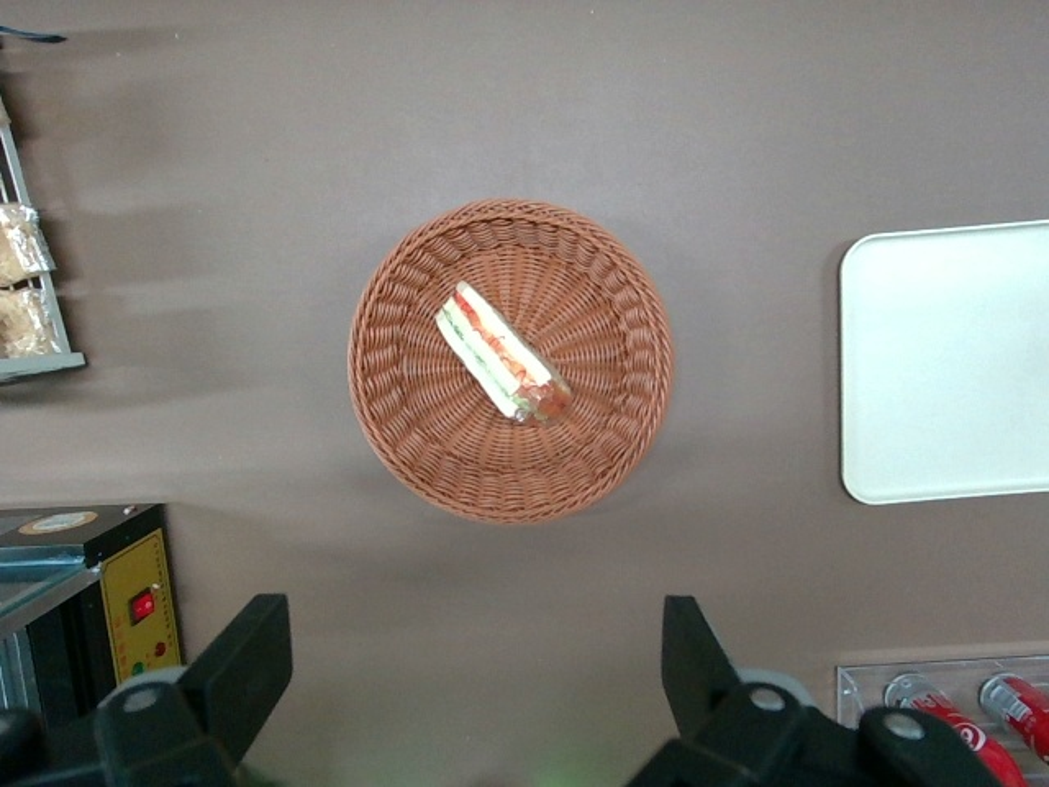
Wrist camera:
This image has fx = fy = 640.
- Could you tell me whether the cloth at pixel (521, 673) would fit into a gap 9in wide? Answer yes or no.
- Not in this picture.
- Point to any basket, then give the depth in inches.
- (394, 412), 24.1in
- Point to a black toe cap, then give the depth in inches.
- Not in frame.
